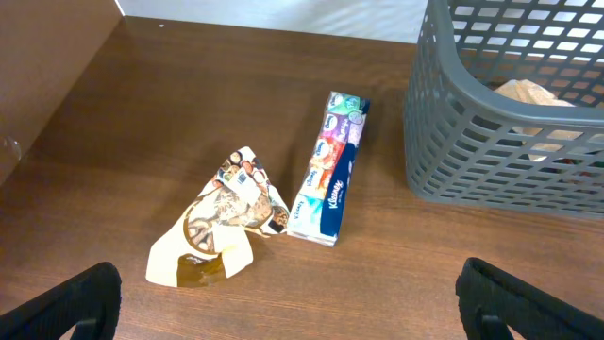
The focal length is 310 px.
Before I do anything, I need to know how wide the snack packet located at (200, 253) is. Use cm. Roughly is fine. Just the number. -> 12
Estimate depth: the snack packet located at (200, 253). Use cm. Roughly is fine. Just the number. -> 42
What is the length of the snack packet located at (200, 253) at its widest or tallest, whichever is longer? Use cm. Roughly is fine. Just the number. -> 19
